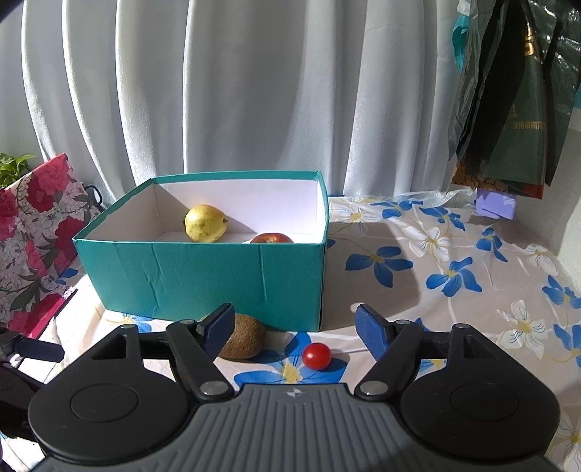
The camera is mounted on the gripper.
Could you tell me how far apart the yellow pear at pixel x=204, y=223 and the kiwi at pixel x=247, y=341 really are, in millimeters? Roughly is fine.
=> about 219 mm
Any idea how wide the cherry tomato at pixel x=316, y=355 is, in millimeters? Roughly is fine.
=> about 28 mm
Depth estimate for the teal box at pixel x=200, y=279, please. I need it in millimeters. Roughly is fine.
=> about 244 mm
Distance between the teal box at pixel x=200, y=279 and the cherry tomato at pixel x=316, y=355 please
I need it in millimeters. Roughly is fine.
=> about 129 mm
